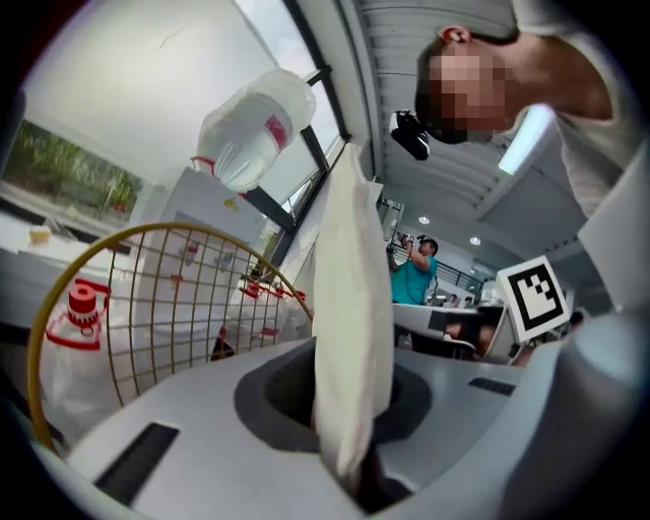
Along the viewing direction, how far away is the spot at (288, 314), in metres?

1.184 m

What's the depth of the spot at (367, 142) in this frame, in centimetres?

171.4 cm

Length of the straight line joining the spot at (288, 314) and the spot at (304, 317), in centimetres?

17.6 cm

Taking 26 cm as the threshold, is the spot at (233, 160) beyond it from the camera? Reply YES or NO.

YES

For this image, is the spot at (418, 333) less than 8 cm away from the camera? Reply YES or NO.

NO

